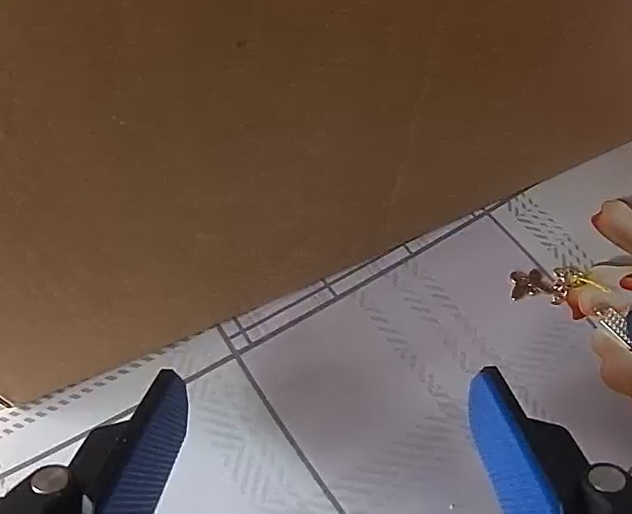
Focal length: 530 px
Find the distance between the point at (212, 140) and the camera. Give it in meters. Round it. 0.09 meters.
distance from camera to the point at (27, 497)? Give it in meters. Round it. 0.07 meters.
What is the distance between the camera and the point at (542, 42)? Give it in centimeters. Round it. 11 centimeters.
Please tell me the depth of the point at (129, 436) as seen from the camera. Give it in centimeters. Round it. 9 centimeters.
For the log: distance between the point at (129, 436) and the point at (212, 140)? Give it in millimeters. 57 millimeters.
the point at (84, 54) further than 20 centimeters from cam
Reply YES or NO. NO.
